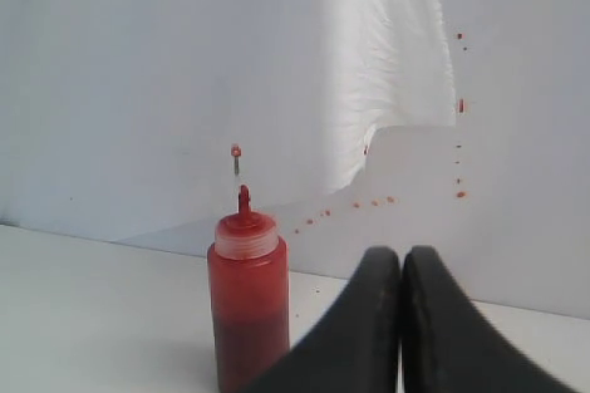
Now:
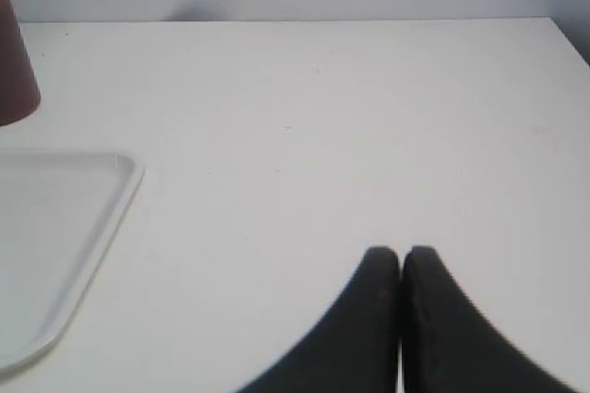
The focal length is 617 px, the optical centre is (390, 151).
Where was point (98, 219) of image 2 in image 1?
out of view
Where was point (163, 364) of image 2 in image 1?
out of view
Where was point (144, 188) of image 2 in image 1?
out of view
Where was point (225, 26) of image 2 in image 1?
hidden
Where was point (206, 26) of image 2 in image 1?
hidden
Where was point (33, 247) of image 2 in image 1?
out of view
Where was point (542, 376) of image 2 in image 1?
on the gripper
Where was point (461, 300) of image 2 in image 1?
on the gripper
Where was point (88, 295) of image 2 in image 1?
out of view
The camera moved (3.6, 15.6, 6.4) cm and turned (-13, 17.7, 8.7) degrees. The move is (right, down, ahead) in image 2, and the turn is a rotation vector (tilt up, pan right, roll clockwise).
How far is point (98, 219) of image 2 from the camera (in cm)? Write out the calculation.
Match in image 1: out of view, so can't triangulate
Estimated depth ≈ 40.5 cm
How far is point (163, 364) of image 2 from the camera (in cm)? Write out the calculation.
Match in image 1: out of view, so can't triangulate
Estimated depth ≈ 31.5 cm
